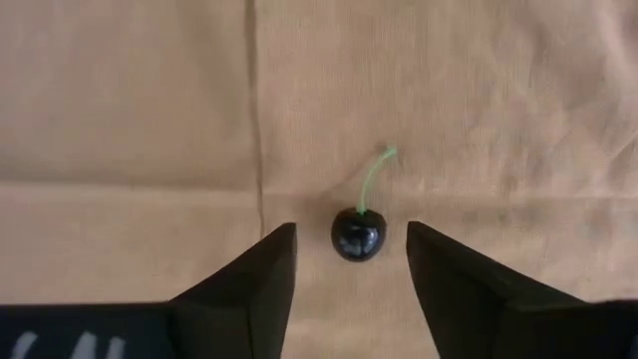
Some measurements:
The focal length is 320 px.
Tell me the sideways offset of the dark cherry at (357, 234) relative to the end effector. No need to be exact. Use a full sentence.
To line the gripper up with the dark cherry at (357, 234), it needs to move 4 mm to the right.
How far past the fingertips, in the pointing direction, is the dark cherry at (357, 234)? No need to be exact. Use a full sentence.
Measured along the approach axis, the fingertips are short of the dark cherry at (357, 234) by 31 mm.
